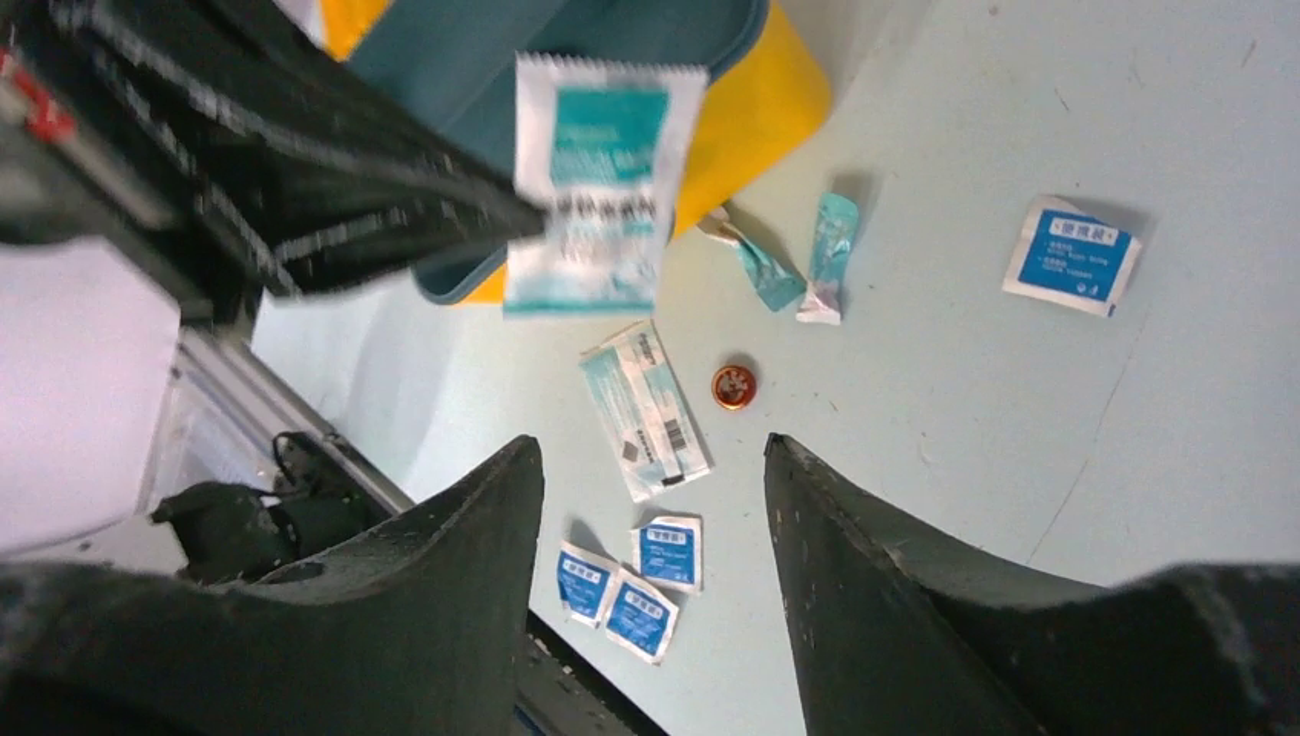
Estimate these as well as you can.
> If the photo were rotated 90 degrees clockwise, would the blue packet @ (837, 210) appear above or below the white pouch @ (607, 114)?
below
> To list the blue packet @ (837, 210) after the white pouch when naming things across the image from one edge to the other, which edge, right or left, do you begin at?
left
> A rangefinder aimed at the blue packet @ (837, 210) accidentally measured the white pouch instead. Is the resulting reading for the blue packet @ (837, 210) too high or too low?
too low
